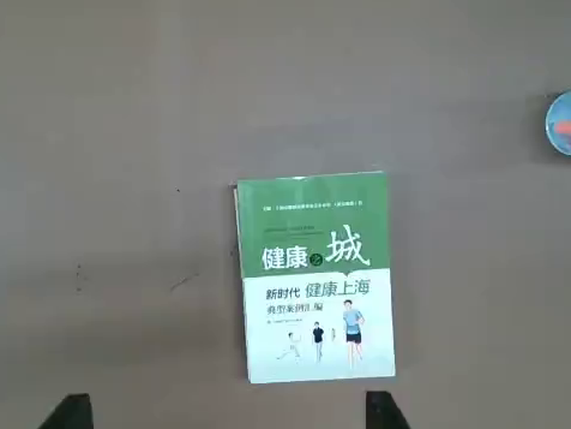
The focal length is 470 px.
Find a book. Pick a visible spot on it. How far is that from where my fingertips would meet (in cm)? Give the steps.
Where the fingertips would meet: at (232, 394), depth ≈ 15.6 cm
Book: at (313, 246), depth ≈ 54.2 cm
Forward = object depth - fingertip depth = 54.2 - 15.6 = 38.6 cm
Right of the fingertips ≈ 7.3 cm
Down from the fingertips ≈ -3.7 cm
Total distance = √(forward² + right² + down²) = √(38.6² + 7.3² + (-3.7)²) = 39.5 cm
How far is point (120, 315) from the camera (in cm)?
58.2
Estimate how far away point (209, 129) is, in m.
0.57
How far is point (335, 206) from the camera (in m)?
0.54
